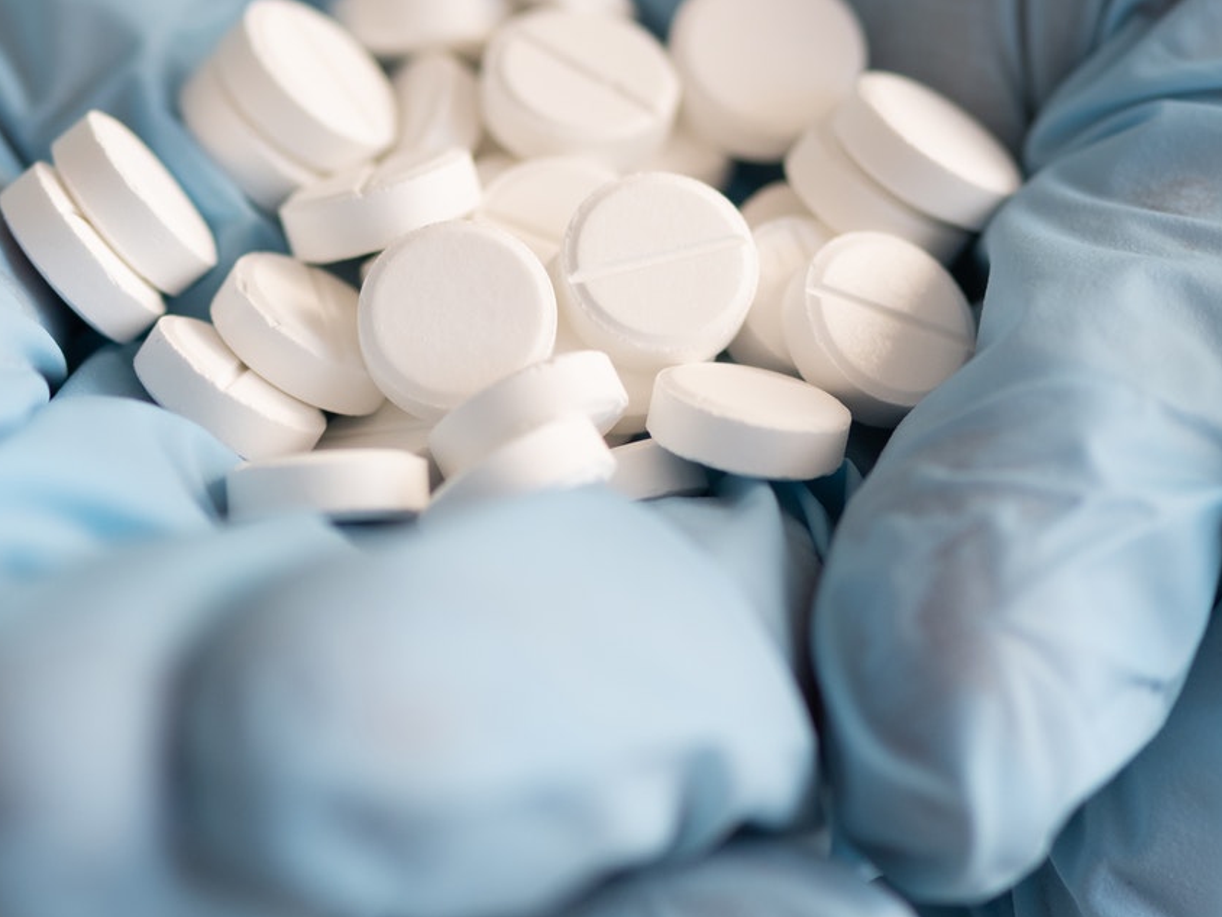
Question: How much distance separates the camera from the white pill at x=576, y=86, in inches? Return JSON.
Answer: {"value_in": 4.9}

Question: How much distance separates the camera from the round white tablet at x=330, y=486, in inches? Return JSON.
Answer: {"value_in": 4.0}

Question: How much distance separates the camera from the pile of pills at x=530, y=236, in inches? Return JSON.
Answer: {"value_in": 4.7}

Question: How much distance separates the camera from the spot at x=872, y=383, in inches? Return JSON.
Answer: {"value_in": 4.3}

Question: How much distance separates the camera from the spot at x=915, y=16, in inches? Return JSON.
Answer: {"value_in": 5.0}

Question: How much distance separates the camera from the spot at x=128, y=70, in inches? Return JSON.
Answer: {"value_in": 4.9}

